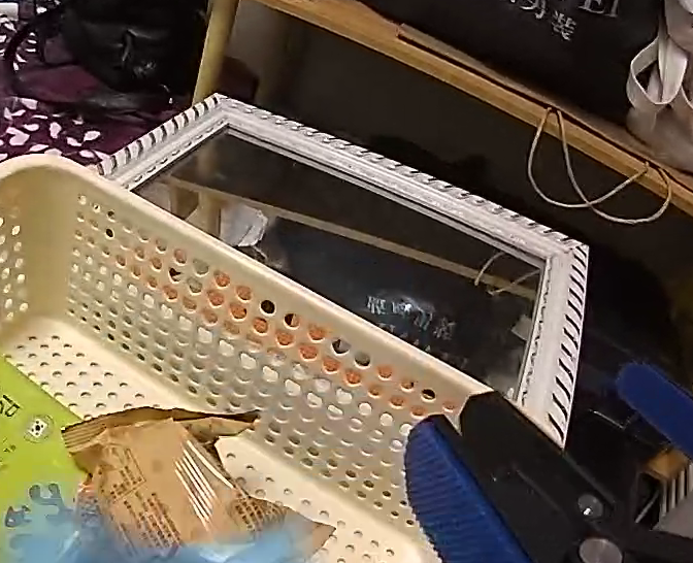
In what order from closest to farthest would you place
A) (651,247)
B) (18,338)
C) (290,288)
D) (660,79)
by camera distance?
1. (290,288)
2. (18,338)
3. (660,79)
4. (651,247)

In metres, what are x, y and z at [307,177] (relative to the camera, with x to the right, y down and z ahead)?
(-0.034, -0.094, 0.576)

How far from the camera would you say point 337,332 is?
265 millimetres

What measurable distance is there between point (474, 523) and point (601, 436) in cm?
60.3

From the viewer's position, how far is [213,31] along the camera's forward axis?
644 mm

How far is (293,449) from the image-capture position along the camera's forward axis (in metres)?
0.308

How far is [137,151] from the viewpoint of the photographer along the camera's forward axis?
519mm

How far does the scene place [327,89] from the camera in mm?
929

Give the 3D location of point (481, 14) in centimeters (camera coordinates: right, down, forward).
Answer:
(14.2, -24.7, 56.6)

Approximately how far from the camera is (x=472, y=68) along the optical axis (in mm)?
593

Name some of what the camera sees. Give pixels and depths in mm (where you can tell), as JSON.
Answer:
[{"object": "white-framed mirror", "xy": [557, 287]}, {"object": "tan packet", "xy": [165, 483], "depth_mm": 216}]

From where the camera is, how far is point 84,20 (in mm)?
734

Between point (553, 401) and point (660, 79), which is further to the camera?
point (660, 79)

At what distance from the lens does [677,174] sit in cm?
59.6

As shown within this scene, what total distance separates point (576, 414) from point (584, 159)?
30.4cm

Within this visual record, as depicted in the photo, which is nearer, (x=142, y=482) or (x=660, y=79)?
(x=142, y=482)

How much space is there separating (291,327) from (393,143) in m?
0.649

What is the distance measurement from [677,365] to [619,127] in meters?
0.307
